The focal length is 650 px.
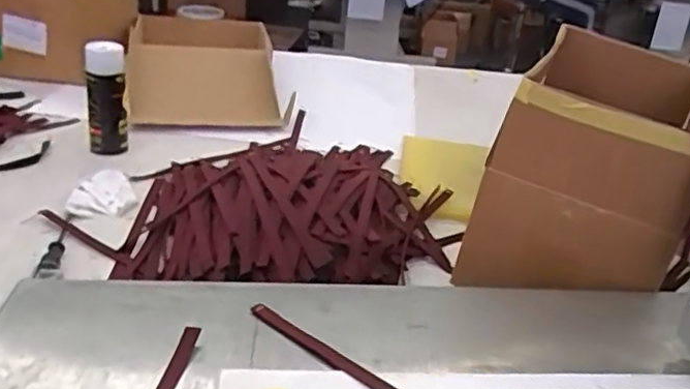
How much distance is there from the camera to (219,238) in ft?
3.038

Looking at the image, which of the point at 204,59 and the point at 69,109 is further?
the point at 204,59

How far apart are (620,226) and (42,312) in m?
0.654

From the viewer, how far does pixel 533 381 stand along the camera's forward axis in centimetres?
63.0

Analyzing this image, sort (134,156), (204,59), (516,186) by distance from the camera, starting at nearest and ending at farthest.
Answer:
(516,186) → (134,156) → (204,59)

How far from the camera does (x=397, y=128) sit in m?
1.871

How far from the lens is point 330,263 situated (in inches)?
33.29

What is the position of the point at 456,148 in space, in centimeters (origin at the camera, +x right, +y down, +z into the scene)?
(23.2, -9.6, 133.9)

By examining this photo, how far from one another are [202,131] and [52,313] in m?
0.716

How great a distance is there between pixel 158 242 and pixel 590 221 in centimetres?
61.4

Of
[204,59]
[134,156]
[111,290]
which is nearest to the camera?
[111,290]

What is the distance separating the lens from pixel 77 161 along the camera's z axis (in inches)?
47.04

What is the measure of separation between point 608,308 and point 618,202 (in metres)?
0.129

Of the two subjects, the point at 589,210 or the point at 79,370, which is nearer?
the point at 79,370

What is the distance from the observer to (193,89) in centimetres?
153.2

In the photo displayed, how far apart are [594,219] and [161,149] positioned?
0.818 meters

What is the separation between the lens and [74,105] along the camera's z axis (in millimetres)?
1404

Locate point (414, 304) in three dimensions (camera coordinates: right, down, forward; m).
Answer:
(0.078, 0.122, 0.725)

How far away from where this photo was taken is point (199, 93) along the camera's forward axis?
1.528 m

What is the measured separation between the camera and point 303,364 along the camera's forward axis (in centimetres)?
63.7

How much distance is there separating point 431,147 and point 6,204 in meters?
0.763

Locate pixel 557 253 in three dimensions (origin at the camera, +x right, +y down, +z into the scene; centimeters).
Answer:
(27.9, 7.8, 83.7)

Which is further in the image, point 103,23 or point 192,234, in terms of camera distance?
point 103,23
